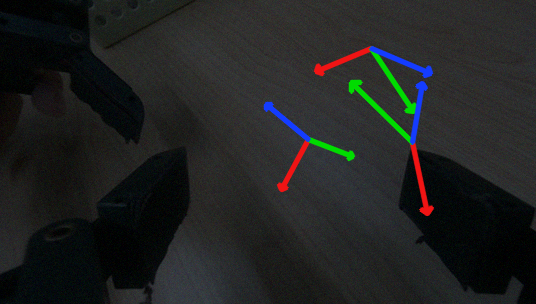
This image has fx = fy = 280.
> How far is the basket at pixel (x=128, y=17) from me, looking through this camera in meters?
~0.23 m
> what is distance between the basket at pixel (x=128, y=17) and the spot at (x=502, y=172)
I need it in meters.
~0.28 m
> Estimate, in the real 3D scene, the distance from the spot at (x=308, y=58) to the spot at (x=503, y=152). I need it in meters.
~0.12 m
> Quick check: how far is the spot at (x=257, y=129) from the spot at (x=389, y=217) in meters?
~0.09 m
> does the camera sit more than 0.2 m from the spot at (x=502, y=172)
No
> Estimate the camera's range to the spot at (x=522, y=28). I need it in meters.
~0.17 m
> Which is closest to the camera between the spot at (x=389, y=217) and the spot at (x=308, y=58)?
The spot at (x=389, y=217)
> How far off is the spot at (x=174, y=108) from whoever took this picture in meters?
~0.19 m
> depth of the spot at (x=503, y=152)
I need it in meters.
~0.13 m
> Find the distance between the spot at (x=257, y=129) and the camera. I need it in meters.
~0.17 m
